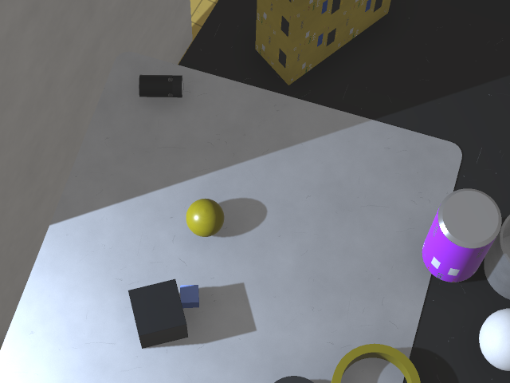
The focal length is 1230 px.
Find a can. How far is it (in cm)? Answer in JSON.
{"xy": [461, 234], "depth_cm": 125.5}
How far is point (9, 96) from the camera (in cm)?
162.0
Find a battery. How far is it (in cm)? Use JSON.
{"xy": [160, 86], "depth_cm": 142.2}
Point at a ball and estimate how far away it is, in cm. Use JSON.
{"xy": [205, 217], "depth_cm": 134.3}
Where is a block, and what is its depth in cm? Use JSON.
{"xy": [158, 313], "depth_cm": 129.1}
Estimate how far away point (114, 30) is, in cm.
188.2
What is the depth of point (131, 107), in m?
1.438
